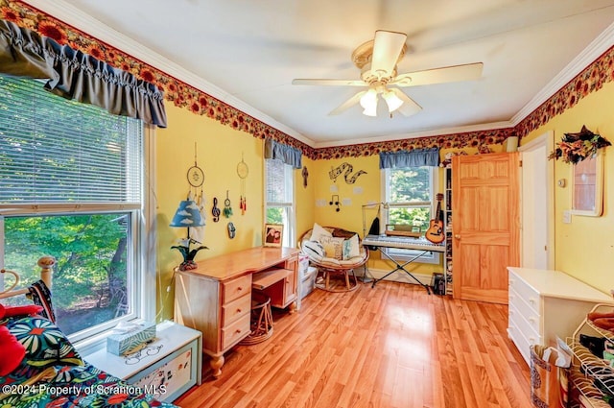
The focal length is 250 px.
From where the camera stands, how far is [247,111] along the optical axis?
292 cm

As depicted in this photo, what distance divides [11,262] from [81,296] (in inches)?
17.2

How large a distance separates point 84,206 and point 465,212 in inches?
155

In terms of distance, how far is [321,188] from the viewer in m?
4.69

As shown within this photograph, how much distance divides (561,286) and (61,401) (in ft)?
10.1

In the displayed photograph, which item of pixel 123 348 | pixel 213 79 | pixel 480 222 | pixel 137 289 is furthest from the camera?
pixel 480 222

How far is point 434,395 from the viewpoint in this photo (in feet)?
5.59

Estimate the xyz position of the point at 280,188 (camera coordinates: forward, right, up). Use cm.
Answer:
(381, -40, 23)

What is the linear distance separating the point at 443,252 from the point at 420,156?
57.8 inches

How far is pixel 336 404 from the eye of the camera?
64.3 inches

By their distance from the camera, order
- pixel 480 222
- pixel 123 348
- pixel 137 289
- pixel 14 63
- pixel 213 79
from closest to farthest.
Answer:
pixel 14 63
pixel 123 348
pixel 137 289
pixel 213 79
pixel 480 222

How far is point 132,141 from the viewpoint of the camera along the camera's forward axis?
1866mm

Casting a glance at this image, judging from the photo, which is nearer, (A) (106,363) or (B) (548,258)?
(A) (106,363)

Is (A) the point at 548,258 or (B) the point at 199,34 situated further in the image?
(A) the point at 548,258

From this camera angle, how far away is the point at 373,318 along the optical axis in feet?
9.24

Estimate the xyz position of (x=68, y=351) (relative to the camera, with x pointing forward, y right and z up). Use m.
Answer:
(1.15, -1.09, -0.68)

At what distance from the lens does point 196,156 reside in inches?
91.9

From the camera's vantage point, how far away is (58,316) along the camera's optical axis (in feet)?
5.14

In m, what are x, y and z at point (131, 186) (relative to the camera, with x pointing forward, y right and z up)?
(1.88, -1.32, 0.13)

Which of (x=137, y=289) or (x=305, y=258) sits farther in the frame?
(x=305, y=258)

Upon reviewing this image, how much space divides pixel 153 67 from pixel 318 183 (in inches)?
126

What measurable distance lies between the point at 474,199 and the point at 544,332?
1845mm

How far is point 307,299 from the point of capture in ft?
11.1
